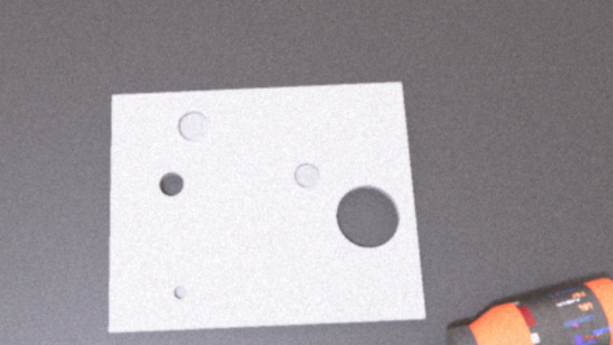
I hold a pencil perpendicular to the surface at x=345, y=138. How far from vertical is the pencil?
Approx. 0 deg.

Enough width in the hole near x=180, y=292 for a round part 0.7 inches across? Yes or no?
No.

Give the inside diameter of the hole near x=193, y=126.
Approx. 0.9 inches.

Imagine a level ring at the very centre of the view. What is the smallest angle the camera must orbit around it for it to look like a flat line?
Approx. 76 deg.

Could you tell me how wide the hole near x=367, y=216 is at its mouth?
Approx. 1.7 inches.

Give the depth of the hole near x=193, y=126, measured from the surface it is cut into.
Approx. 0.3 inches.

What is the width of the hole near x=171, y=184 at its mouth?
Approx. 0.7 inches.

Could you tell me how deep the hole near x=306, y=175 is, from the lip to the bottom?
Approx. 0.3 inches.

